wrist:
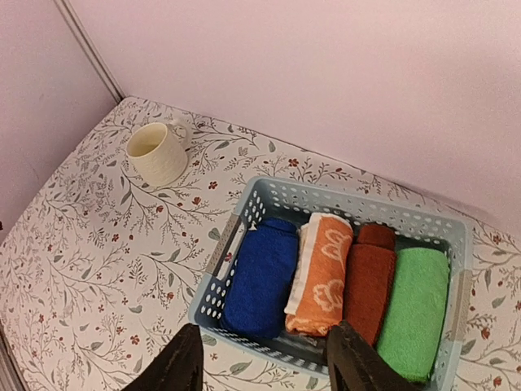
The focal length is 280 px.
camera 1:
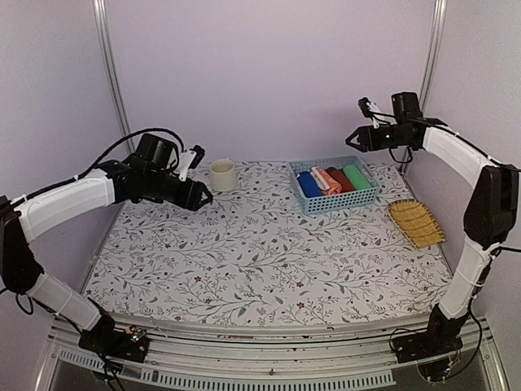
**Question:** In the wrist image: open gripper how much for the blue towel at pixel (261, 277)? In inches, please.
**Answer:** ~2.6 in

